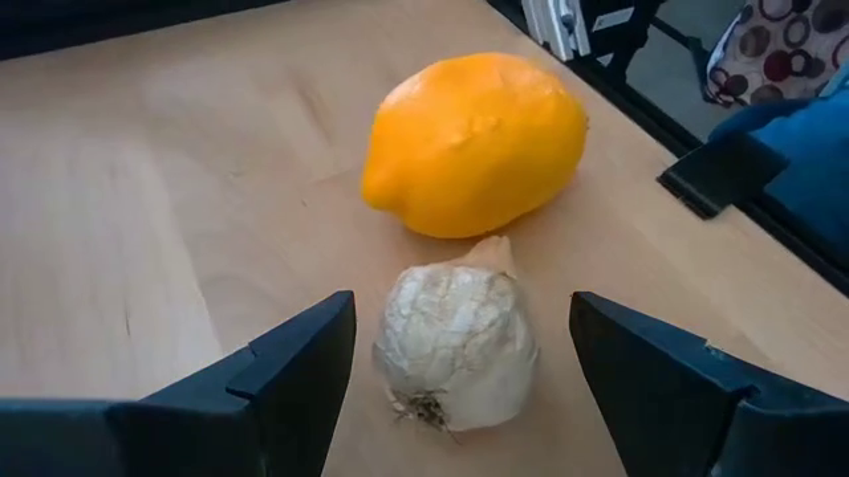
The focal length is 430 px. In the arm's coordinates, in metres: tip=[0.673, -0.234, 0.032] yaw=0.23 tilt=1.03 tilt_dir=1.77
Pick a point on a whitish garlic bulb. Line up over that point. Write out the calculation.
Whitish garlic bulb: pixel (457, 347)
Spot straight below the gripper: (467, 317)
Gap right in the picture ≈ -0.005 m
Gap up in the picture ≈ -0.015 m
Picture right, in the arm's axes = (cos(yaw), sin(yaw)) = (cos(0.23), sin(0.23)) = (0.974, 0.228)
Picture up, in the arm's axes = (-sin(yaw), cos(yaw)) = (-0.228, 0.974)
Move = gap right * picture right + gap up * picture up = -0.005 * (0.974, 0.228) + (-0.015) * (-0.228, 0.974) = (-0.001, -0.016) m
Goal = tip + move = (0.673, -0.234) + (-0.001, -0.016) = (0.672, -0.250) m
Distance to move = sqrt((-0.001)^2 + (-0.016)^2) = 0.016 m
Lined up to begin with (within 0.02 m)? 0.016 < 0.02, so yes
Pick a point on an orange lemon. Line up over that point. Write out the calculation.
Orange lemon: pixel (474, 141)
Spot straight below the gripper: (467, 317)
Gap right in the picture ≈ 0.001 m
Gap up in the picture ≈ 0.040 m
Picture right, in the arm's axes = (cos(yaw), sin(yaw)) = (cos(0.23), sin(0.23)) = (0.974, 0.228)
Picture up, in the arm's axes = (-sin(yaw), cos(yaw)) = (-0.228, 0.974)
Move = gap right * picture right + gap up * picture up = 0.001 * (0.974, 0.228) + 0.040 * (-0.228, 0.974) = (-0.008, 0.039) m
Goal = tip + move = (0.673, -0.234) + (-0.008, 0.039) = (0.665, -0.195) m
Distance to move = sqrt((-0.008)^2 + 0.039^2) = 0.040 m
Lined up to begin with (within 0.02 m)? 0.040 >= 0.02, so no
